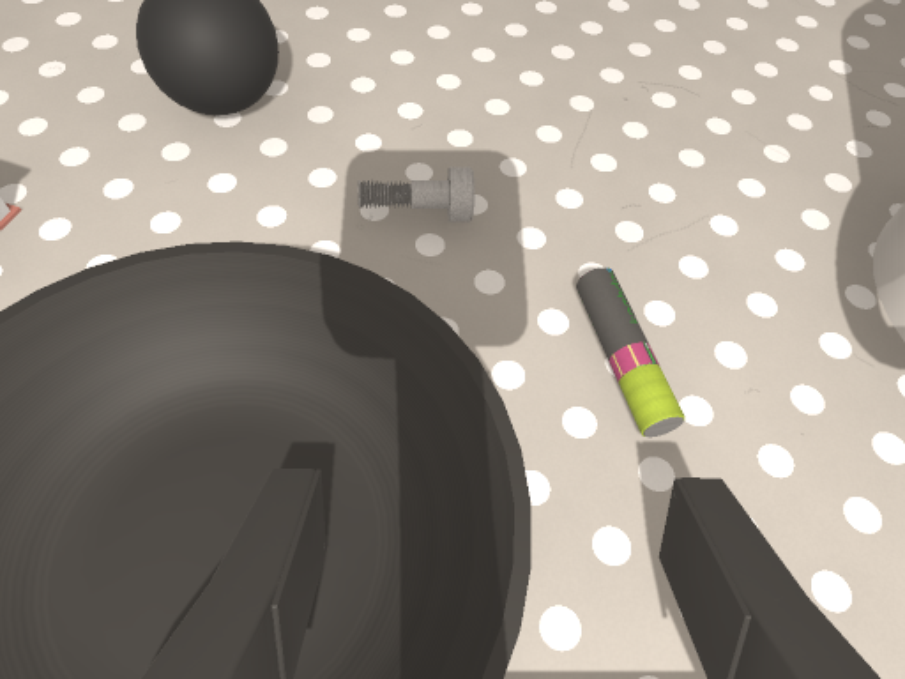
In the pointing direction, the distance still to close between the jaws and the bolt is 8 centimetres.
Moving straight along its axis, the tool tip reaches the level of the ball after 9 centimetres.
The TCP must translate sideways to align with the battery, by 3 centimetres right.
